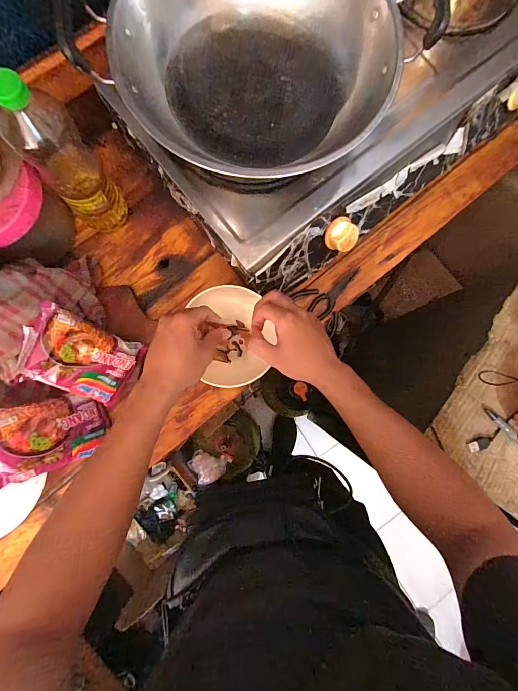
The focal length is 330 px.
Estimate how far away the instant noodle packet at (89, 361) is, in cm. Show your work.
Edges: (23, 327), (134, 380)
Real span: about 17.3 cm
Span in the image = sqrt((134 - 23)^2 + (380 - 327)^2) = 123 px
Distance from the camera = focal length * real span / span in the image = 330 * 17.3 / 123 = 46.4 cm
